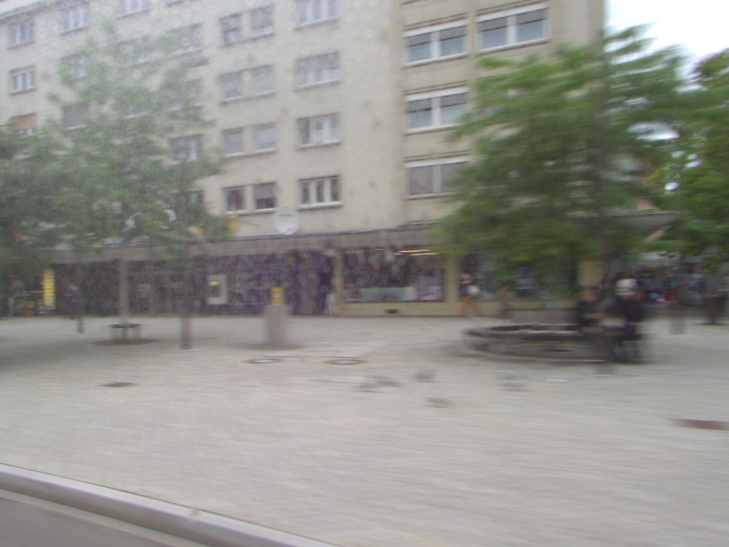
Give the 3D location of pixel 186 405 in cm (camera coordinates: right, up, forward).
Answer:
(-240, -172, 768)

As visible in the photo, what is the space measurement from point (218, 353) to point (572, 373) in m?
7.84

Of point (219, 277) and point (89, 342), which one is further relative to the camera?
point (219, 277)

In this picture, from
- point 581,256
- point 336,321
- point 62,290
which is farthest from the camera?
point 62,290

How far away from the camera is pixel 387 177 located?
27156mm

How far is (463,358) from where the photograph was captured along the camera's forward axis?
1248 cm

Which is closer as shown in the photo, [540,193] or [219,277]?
[540,193]

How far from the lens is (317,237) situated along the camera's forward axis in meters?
25.3

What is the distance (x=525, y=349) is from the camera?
46.6 feet

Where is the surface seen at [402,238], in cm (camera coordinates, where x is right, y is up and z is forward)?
(156, 143, 2605)

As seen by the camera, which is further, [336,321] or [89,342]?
[336,321]

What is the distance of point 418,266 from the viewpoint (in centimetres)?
3451

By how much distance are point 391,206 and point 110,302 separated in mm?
15791

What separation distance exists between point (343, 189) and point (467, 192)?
15.6 metres

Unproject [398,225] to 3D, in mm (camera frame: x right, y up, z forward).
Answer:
(1435, 2038, 26657)

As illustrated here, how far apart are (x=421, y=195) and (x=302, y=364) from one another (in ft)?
52.7

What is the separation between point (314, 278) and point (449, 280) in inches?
303

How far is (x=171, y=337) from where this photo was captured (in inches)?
720

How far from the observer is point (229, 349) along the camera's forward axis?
1472 cm

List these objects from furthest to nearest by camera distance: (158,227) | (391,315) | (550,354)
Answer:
1. (391,315)
2. (158,227)
3. (550,354)

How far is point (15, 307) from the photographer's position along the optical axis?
112 ft

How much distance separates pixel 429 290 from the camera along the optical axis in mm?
26719

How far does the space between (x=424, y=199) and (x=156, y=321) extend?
13455 mm
